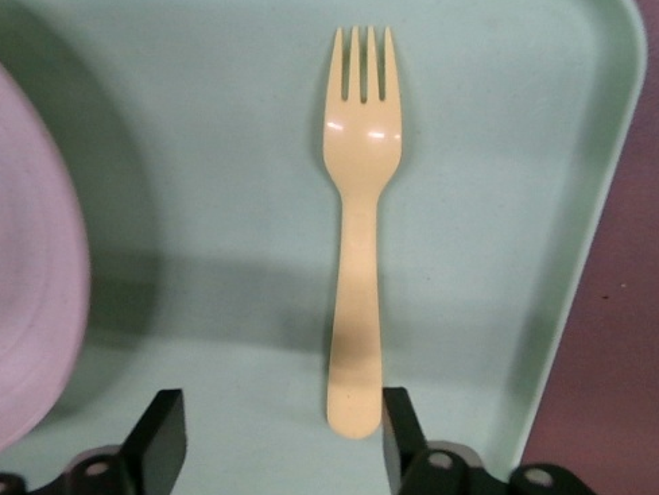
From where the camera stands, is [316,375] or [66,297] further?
[316,375]

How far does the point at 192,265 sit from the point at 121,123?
2.22 inches

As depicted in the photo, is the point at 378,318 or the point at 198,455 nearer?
the point at 378,318

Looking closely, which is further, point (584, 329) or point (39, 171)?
point (584, 329)

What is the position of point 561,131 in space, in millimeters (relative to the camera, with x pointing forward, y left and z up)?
(174, -78, 39)

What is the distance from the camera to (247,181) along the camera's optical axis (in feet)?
0.60

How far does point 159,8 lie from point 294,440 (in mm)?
174

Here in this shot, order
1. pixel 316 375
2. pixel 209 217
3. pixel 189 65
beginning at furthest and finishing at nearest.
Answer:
1. pixel 316 375
2. pixel 209 217
3. pixel 189 65

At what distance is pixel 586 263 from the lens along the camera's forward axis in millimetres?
196

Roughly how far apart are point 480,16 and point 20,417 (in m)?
0.22

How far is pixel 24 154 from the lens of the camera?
17.8cm

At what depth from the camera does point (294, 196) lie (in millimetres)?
184

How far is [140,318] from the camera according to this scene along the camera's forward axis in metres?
0.20

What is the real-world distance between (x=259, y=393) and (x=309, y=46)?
0.14m

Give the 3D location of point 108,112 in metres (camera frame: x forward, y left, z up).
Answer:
(0.174, 0.076, 0.046)

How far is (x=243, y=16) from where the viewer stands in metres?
0.16

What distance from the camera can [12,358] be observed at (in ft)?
0.69

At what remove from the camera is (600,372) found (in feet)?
0.70

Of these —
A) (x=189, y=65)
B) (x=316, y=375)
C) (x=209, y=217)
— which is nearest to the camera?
(x=189, y=65)

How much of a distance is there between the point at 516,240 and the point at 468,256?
0.71 inches

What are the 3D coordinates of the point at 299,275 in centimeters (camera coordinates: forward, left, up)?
(19.6, 1.1, -1.0)

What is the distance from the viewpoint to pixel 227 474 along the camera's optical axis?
232 mm

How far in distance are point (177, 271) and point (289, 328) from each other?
48 mm
